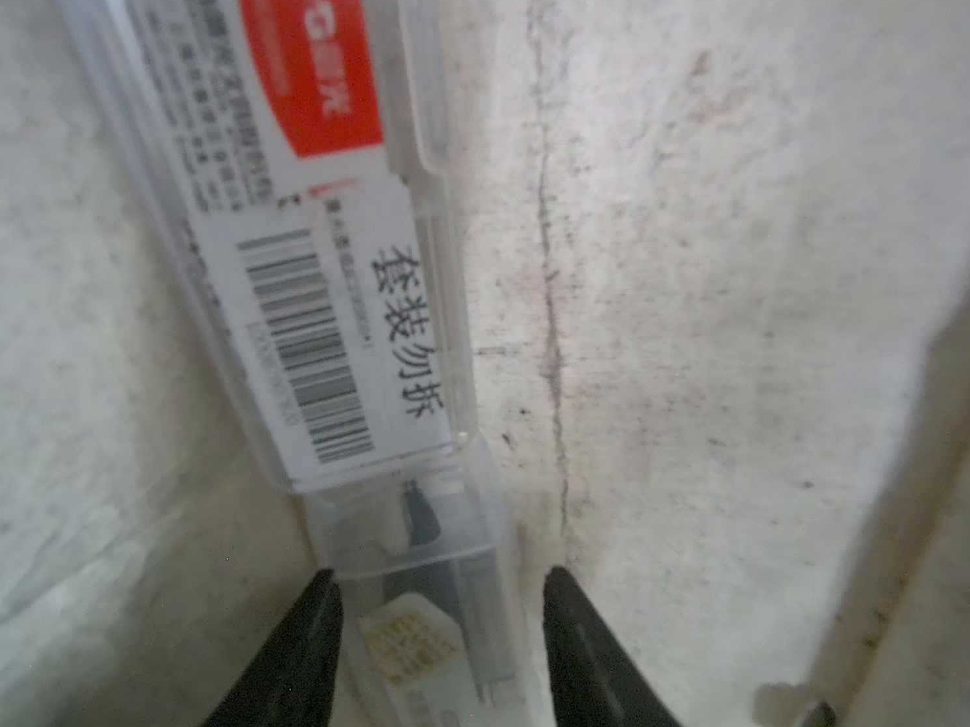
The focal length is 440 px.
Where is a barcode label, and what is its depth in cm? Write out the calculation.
Position in the image: (282, 262)
Opposite edges: (278, 356), (340, 335)
Apparent size = sqrt((340 - 278)^2 + (356 - 335)^2) = 65 px
Actual size ≈ 1.0 cm
Distance from the camera = focal length * actual size / apparent size = 440 * 1.0 / 65 = 6.8 cm
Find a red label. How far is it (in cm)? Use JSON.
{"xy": [299, 6], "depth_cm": 5.2}
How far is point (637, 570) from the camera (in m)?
0.118
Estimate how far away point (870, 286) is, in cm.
8.5
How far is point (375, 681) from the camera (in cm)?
9.8
